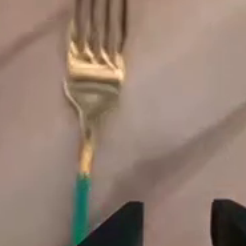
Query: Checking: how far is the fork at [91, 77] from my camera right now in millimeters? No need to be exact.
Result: 191
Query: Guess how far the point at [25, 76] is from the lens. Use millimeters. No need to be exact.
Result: 192
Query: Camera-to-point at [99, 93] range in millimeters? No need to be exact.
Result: 190
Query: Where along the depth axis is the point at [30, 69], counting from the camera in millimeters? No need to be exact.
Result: 192
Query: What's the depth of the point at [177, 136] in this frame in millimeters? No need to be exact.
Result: 191
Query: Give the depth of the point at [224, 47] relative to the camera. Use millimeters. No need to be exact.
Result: 202
